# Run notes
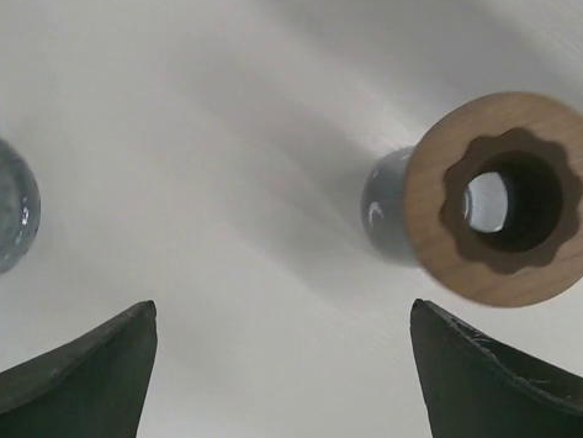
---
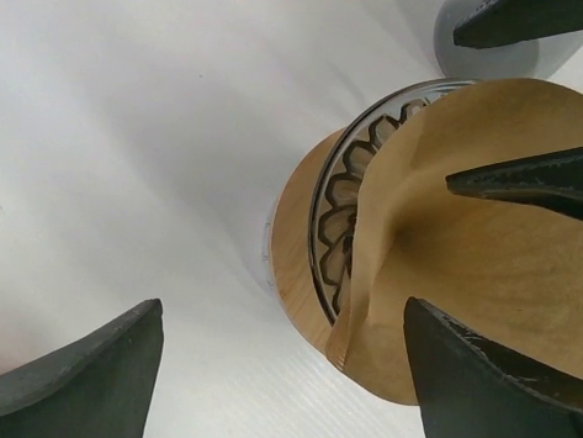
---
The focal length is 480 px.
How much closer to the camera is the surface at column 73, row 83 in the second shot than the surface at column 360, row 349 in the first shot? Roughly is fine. 6 centimeters
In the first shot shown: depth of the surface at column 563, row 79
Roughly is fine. ~37 centimeters
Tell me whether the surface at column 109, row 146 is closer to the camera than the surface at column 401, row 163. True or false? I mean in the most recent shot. false
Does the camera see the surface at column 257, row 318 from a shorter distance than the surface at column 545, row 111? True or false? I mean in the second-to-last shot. false
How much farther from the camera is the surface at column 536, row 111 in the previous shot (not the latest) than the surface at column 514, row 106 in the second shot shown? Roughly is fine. 7 centimeters
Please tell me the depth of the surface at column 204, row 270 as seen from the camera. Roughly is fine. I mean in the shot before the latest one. ~36 centimeters
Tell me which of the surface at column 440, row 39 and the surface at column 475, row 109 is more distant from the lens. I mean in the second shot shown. the surface at column 440, row 39
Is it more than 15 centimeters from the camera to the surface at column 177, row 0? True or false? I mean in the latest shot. true
